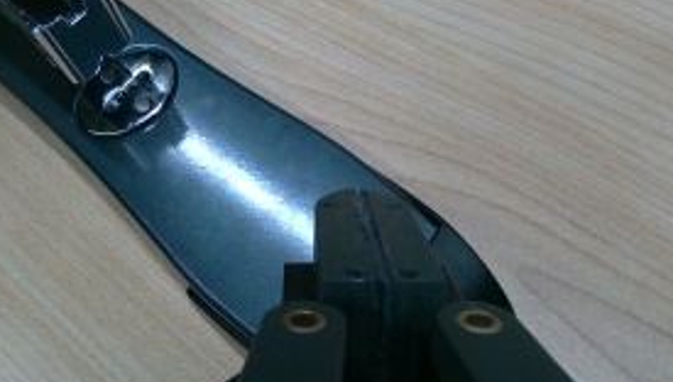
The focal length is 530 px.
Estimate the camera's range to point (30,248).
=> approx. 13.5 centimeters
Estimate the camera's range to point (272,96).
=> approx. 15.1 centimeters
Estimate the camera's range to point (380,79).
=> approx. 15.2 centimeters
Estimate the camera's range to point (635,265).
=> approx. 12.7 centimeters
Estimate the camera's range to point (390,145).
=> approx. 14.3 centimeters
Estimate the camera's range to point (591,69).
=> approx. 15.0 centimeters
